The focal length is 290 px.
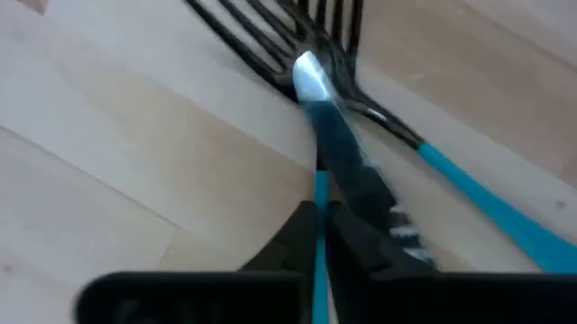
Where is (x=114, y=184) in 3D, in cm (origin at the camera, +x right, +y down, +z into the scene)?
(-6.1, 0.8, 9.8)

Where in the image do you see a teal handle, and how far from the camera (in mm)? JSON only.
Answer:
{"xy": [488, 202], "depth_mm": 97}

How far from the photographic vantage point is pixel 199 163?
98 mm

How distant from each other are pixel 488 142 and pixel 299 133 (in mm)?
65

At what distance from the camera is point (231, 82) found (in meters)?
0.096

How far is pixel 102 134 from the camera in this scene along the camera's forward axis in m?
0.097

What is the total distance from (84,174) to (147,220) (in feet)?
0.086

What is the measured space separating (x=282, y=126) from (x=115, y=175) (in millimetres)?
59

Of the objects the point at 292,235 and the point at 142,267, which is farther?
the point at 142,267

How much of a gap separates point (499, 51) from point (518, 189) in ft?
0.157

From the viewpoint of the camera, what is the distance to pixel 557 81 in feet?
0.321

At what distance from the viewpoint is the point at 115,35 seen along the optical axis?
9.3 centimetres

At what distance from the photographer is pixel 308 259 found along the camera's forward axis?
0.063m

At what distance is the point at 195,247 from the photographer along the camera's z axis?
0.332ft

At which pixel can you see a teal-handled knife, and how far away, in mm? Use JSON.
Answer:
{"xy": [329, 143], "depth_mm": 92}

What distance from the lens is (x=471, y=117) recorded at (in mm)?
99

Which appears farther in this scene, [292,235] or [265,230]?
[265,230]

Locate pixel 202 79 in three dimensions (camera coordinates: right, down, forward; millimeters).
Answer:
(-30, -27, 95)
